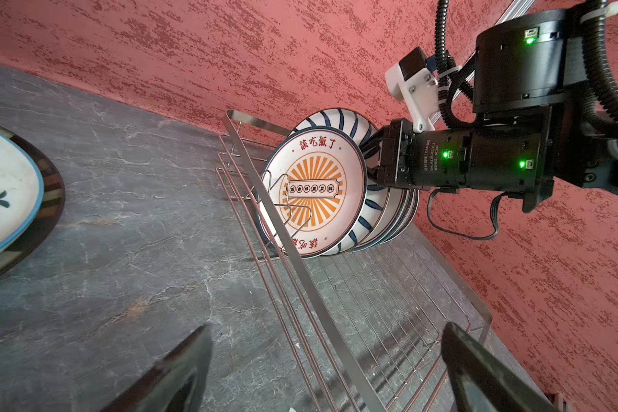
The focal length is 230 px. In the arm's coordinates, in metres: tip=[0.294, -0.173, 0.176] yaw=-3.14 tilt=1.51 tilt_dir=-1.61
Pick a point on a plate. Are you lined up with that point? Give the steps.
Plate: pixel (314, 179)
Spot straight below the gripper: below the image
Offset right in the image ≈ 0.016 m
Offset up in the image ≈ 0.257 m
Image right, in the arm's axes = (cos(yaw), sin(yaw)) = (cos(-3.14), sin(-3.14)) = (-1.000, -0.002)
Image up, in the arm's axes = (-sin(yaw), cos(yaw)) = (0.002, -1.000)
Move = offset right × image right + offset up × image up = 0.016 × (-1.000, -0.002) + 0.257 × (0.002, -1.000) = (-0.015, -0.257) m
Target = tip + move = (0.294, -0.173) + (-0.015, -0.257) = (0.279, -0.430) m
Length of the move = √((-0.015)² + (-0.257)²) = 0.257 m
Lined up (within 0.02 m)? 0.257 ≥ 0.02, so no
